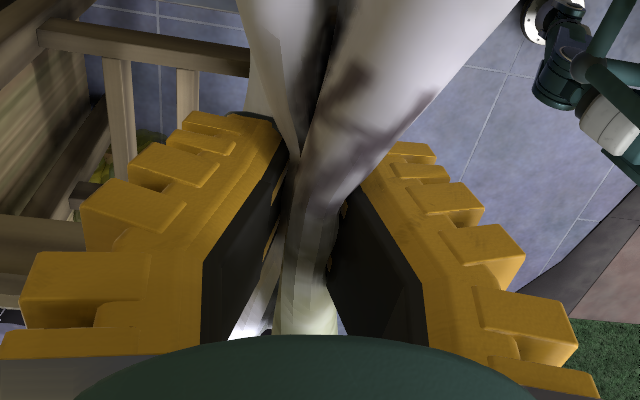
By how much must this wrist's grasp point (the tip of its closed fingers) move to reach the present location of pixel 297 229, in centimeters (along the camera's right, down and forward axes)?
(-0.1, 0.7, -1.6)

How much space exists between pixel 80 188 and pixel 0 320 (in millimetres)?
473

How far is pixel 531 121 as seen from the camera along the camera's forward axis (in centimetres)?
91.1

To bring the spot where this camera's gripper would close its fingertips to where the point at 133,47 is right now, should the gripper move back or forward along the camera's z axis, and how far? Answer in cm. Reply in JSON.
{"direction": "forward", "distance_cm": 39.6}

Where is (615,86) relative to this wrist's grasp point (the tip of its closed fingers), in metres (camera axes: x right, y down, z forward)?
(0.284, -0.107, 0.336)

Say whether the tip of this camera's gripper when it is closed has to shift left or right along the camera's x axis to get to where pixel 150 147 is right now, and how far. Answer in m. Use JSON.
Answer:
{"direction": "left", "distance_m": 0.029}

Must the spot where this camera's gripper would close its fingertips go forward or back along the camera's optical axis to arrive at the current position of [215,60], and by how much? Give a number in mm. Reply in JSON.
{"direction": "forward", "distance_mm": 408}

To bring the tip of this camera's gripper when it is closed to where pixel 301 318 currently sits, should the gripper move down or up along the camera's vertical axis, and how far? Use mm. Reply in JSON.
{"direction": "down", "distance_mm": 30}

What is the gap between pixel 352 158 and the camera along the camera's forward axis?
0.090 m

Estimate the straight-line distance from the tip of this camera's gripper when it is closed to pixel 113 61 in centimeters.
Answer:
48.5

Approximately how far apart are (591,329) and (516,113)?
2.541 feet

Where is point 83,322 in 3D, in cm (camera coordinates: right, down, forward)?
(-3.3, 1.7, 6.7)

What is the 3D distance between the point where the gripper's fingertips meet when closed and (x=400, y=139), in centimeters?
83.2

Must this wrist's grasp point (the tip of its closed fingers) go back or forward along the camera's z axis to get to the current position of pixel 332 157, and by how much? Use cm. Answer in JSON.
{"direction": "back", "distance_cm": 2.8}

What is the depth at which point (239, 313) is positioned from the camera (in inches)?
4.05

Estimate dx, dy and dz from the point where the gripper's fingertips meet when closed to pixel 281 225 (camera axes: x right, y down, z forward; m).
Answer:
(-0.006, 0.007, 0.005)

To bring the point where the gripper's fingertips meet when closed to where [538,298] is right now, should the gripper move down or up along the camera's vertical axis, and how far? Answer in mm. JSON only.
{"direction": "down", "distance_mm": 17}

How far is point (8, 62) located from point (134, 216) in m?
0.481

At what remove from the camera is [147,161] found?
9.0 centimetres

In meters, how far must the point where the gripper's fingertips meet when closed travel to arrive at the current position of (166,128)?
0.837
